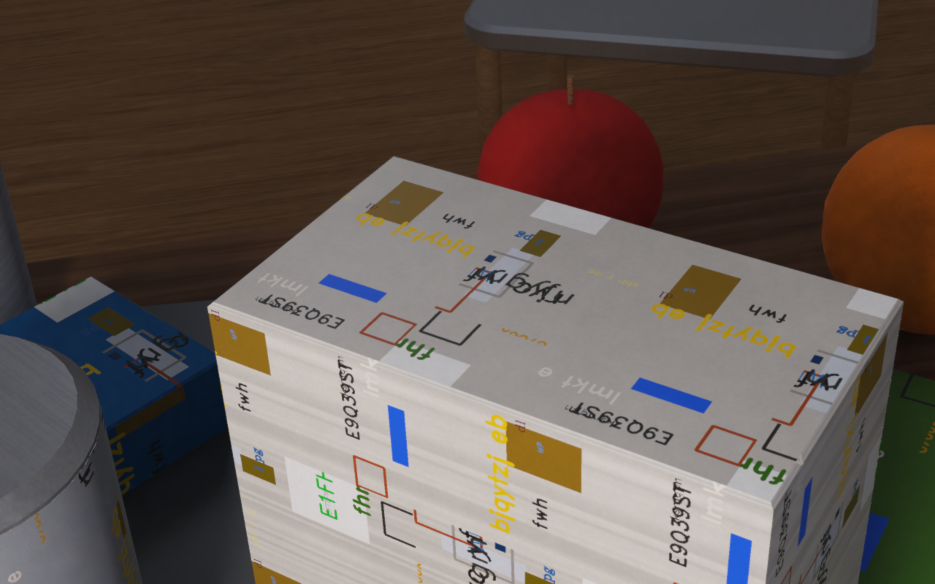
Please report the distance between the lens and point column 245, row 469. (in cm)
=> Approximately 27.2 cm.
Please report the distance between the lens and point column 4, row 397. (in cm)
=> Approximately 32.1 cm.
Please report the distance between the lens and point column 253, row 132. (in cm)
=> Approximately 237.1 cm.
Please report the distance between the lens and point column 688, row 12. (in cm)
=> Approximately 160.6 cm.
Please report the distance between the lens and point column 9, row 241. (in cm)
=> Approximately 49.0 cm.
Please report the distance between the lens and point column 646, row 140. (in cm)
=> Approximately 51.9 cm.
